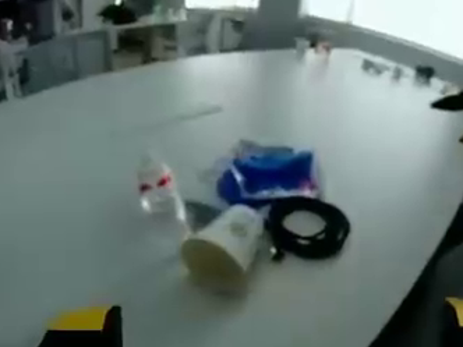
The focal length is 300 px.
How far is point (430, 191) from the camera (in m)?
0.512
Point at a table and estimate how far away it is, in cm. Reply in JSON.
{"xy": [78, 159], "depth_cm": 47.6}
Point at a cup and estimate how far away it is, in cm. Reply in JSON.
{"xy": [223, 247], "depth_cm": 27.1}
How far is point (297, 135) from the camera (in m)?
0.632
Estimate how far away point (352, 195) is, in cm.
47.4
